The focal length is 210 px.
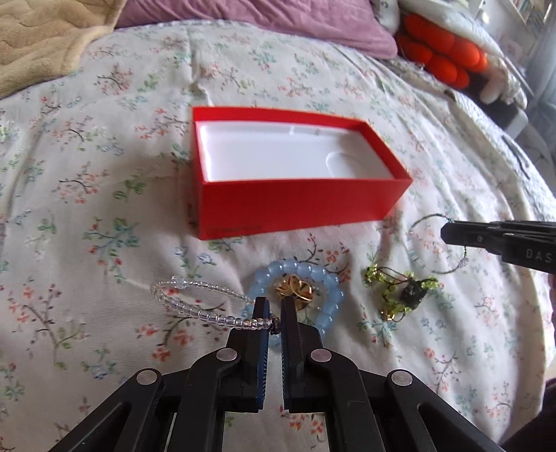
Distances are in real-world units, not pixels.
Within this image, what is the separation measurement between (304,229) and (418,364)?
5.90 inches

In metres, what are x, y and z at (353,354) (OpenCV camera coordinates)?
(0.054, 0.086, 0.160)

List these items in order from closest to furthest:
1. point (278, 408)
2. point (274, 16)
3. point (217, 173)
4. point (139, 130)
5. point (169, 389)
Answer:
1. point (169, 389)
2. point (278, 408)
3. point (217, 173)
4. point (139, 130)
5. point (274, 16)

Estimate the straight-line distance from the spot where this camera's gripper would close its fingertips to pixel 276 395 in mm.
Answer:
65

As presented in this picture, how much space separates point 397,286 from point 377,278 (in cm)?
1.9

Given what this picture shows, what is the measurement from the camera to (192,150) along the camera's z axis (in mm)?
187

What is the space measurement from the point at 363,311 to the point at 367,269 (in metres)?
0.038

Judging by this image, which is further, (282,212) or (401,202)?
(401,202)

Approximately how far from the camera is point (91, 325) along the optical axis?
0.122 meters

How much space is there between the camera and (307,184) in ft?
0.542

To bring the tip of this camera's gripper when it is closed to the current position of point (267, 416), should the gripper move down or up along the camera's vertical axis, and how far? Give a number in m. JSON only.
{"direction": "down", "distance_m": 0.075}

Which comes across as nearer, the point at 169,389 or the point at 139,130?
the point at 169,389

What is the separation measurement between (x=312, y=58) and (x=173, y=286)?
43.8 centimetres

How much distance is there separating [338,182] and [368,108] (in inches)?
11.19

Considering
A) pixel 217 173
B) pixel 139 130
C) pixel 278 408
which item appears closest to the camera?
pixel 278 408

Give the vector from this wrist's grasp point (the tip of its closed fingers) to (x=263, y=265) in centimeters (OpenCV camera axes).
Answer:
(-1.0, -1.2, 5.3)

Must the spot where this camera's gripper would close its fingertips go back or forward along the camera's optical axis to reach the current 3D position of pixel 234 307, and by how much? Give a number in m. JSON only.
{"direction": "forward", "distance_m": 0.029}

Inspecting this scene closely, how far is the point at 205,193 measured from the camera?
0.144 metres

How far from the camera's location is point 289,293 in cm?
17.5

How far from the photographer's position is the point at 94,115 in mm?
215

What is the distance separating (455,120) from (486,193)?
222mm

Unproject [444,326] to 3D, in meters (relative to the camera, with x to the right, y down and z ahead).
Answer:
(0.157, 0.087, 0.189)

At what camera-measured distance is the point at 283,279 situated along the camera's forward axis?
0.181 metres

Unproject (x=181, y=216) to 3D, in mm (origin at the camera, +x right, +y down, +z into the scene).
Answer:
(-73, -13, 184)

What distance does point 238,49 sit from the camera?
325 mm

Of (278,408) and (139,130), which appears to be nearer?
(278,408)

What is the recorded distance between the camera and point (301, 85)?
34.4 cm
